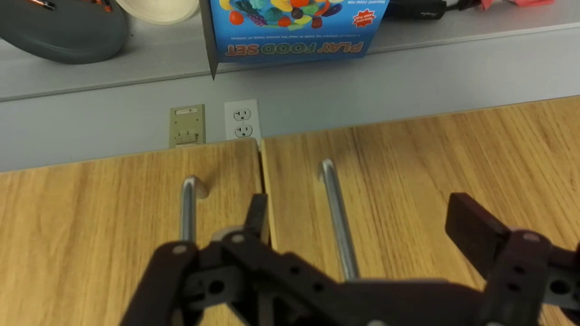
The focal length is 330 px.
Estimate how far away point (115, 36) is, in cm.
69.5
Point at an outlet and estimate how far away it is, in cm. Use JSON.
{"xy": [242, 119], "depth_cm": 65.3}
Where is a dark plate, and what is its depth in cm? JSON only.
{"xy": [75, 34], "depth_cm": 68.0}
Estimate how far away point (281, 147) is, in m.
0.225
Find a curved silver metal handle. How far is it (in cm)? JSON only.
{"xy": [329, 177], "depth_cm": 18.1}
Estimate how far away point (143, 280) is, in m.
0.095
